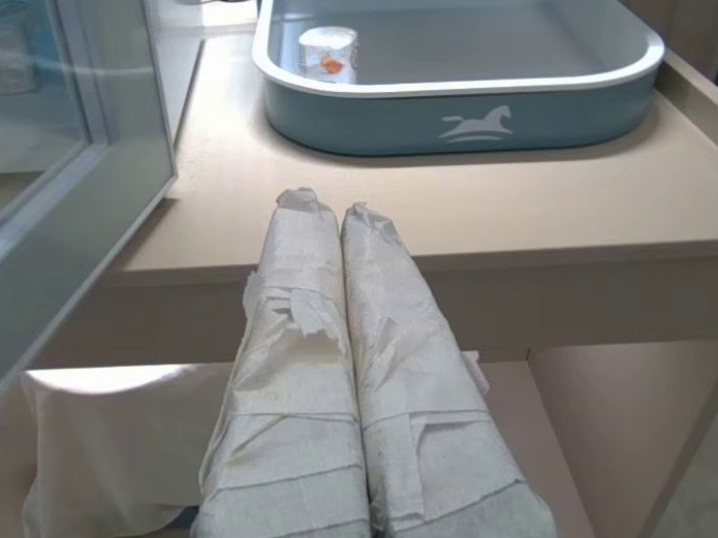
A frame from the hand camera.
Measured from the camera, the surface at [233, 232] is 0.475 m away.
The 3D distance between the surface at [122, 422] and the surface at [145, 125] comes to 0.378 m.
Comparing the surface at [541, 39] and the surface at [329, 158], the smaller distance from the camera belongs to the surface at [329, 158].
